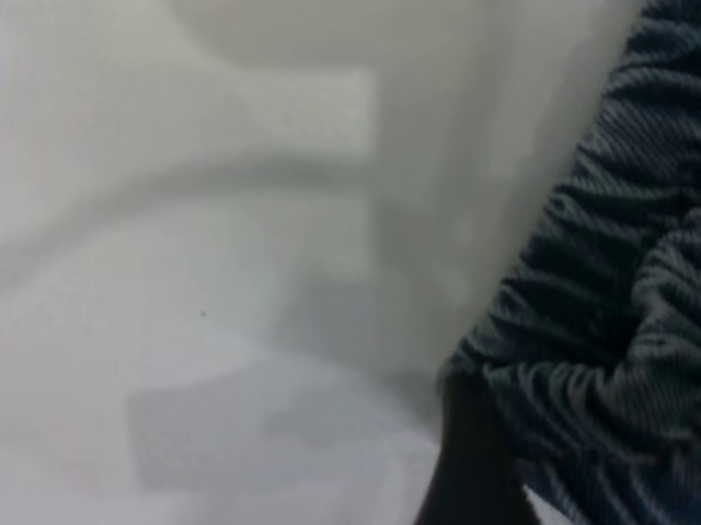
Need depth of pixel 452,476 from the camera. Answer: 9.2cm
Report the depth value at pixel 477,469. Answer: 9.3cm
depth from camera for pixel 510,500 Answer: 8.6cm
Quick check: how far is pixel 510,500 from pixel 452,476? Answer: 0.9cm
